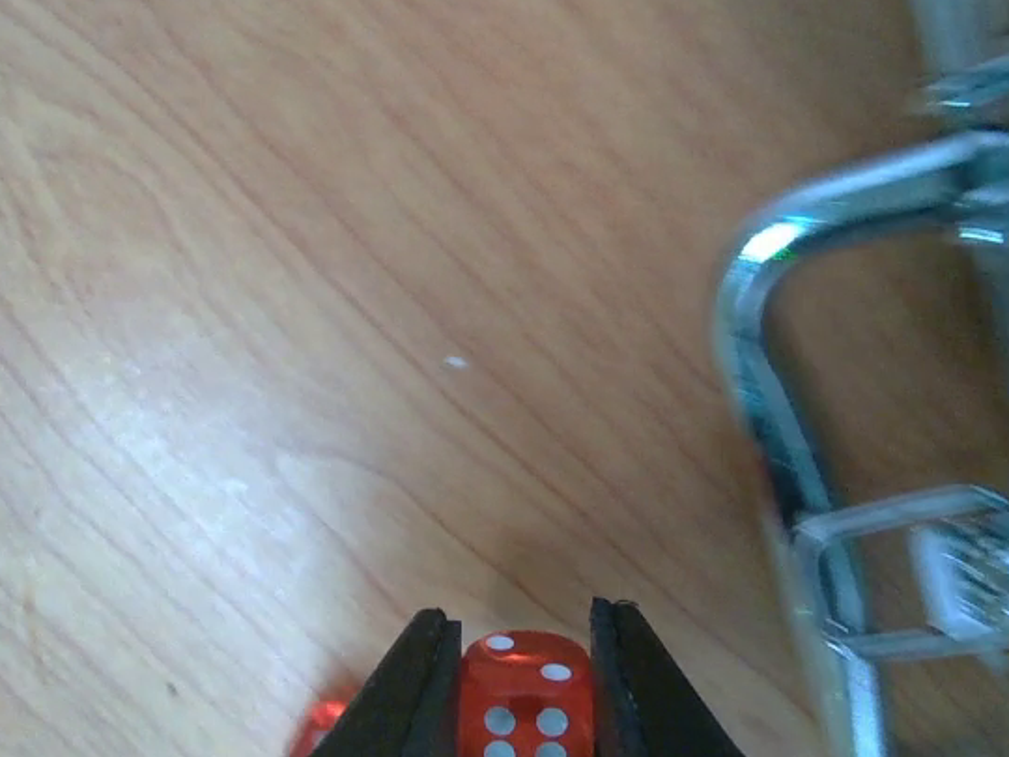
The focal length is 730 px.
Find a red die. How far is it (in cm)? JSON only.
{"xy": [524, 750], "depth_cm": 8.3}
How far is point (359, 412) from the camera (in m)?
0.107
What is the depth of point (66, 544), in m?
0.110
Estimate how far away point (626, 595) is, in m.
0.111
